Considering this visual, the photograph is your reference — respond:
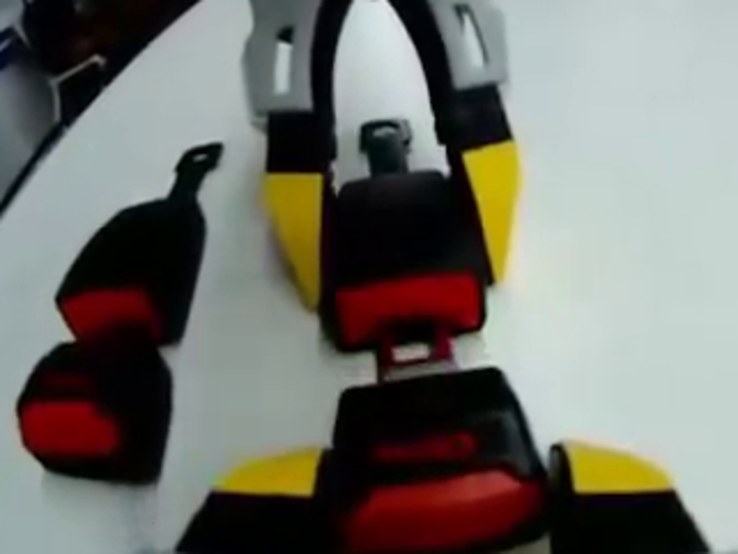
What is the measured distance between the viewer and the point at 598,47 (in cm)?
34.5

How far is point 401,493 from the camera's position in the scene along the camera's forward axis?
95 millimetres

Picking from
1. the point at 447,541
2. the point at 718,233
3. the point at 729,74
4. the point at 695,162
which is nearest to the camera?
the point at 447,541

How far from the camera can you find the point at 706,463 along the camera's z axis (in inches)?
4.28

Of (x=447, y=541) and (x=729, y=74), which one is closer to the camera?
(x=447, y=541)

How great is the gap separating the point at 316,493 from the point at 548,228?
14.7 cm

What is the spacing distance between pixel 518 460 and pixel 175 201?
0.584ft

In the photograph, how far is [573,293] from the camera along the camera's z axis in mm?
165

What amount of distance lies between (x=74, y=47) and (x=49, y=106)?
12.95 inches

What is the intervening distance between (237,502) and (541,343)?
10.9cm

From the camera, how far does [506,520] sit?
0.092 meters

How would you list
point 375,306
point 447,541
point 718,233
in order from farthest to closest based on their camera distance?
point 718,233
point 375,306
point 447,541

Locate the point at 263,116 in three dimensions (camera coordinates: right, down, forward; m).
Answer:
(-0.038, -0.056, 0.162)

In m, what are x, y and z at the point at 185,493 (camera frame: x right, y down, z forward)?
(-0.058, 0.067, 0.132)

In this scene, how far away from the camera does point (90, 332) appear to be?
0.159 meters

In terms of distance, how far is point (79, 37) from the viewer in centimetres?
132.5

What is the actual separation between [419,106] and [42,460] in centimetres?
27.3

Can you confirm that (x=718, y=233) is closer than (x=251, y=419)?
No

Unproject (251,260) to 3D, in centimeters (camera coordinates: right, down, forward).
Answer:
(-5.0, -0.6, 20.4)

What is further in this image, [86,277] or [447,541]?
[86,277]

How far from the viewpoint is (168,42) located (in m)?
0.556

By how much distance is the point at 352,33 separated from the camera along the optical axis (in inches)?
16.90

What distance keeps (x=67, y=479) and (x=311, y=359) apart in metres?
0.102
